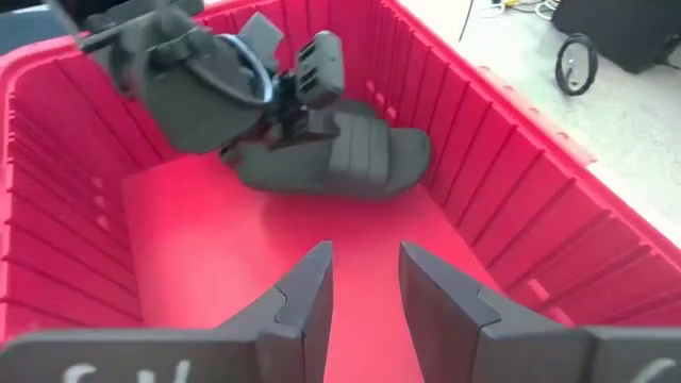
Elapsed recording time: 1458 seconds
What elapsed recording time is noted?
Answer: The elapsed recording time noted is 1458 seconds.
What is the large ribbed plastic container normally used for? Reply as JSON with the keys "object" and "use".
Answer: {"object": "plastic bin", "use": "storing or carrying items"}
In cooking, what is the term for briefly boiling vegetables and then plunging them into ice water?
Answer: Blanching
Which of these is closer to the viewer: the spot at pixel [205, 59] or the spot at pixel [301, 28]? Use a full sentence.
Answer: Of the two, the spot at pixel [205, 59] and the spot at pixel [301, 28], the one nearest the camera is the spot at pixel [205, 59].
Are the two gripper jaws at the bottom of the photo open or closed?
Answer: The gripper jaws are open.
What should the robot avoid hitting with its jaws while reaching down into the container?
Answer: The container's ribbed walls
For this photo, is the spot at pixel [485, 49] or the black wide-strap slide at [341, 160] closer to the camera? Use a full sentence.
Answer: Out of the spot at pixel [485, 49] and the black wide-strap slide at [341, 160], closest to the camera is the black wide-strap slide at [341, 160].
